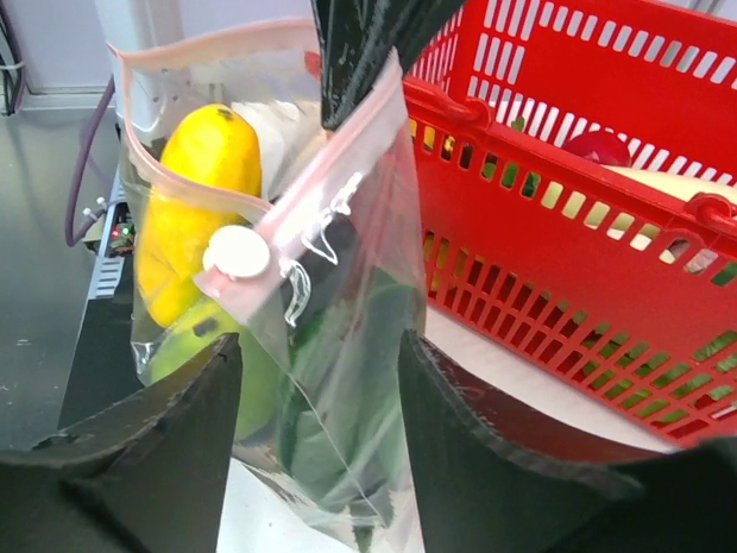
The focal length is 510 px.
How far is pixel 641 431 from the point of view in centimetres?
47.3

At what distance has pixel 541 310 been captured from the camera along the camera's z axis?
44.7 cm

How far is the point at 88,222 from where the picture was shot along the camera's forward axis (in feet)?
1.829

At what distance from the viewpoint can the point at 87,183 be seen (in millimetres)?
604

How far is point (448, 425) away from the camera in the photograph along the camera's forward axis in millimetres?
89

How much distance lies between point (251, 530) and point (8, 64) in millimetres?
700

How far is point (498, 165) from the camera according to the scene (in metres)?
0.361

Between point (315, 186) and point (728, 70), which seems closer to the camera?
point (315, 186)

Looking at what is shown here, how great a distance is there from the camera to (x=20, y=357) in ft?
1.459

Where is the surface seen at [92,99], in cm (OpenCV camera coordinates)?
(-40.5, -26.0, 71.9)

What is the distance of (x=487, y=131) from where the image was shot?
1.101 ft

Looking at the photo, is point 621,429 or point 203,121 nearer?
point 203,121

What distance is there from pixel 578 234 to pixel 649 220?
5.5 cm

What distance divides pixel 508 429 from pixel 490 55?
613 mm

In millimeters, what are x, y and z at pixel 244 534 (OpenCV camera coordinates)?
(-93, 194, 374)

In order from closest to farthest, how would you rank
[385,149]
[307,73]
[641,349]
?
[385,149], [307,73], [641,349]

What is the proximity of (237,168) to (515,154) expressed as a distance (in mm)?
197

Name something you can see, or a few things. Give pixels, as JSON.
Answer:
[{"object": "white radish", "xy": [709, 187]}]
